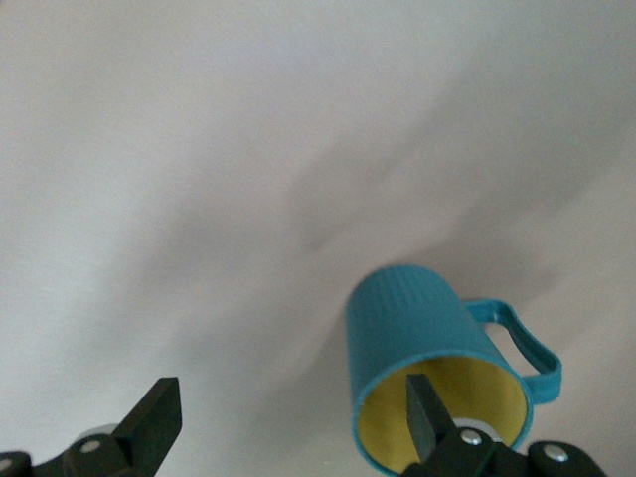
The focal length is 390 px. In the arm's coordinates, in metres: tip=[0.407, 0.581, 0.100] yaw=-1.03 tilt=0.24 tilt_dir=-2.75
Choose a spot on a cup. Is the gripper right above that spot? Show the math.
Cup: at (421, 348)
Going straight down, the gripper lands at: (307, 283)
Offset right in the picture ≈ 0.056 m
Offset up in the picture ≈ 0.007 m, ignoring height (the point only appears below the landing spot because of the viewpoint)
Picture right, in the arm's axes = (cos(yaw), sin(yaw)) = (cos(-1.03), sin(-1.03)) = (0.515, -0.857)
Picture up, in the arm's axes = (-sin(yaw), cos(yaw)) = (0.857, 0.515)
Move = offset right · picture right + offset up · picture up = 0.056 · (0.515, -0.857) + 0.007 · (0.857, 0.515) = (0.035, -0.044) m
Goal = tip + move = (0.407, 0.581) + (0.035, -0.044) = (0.442, 0.537) m
Distance to move = √(0.035² + (-0.044)²) = 0.056 m
Lined up (within 0.02 m)? 0.056 ≥ 0.02, so no
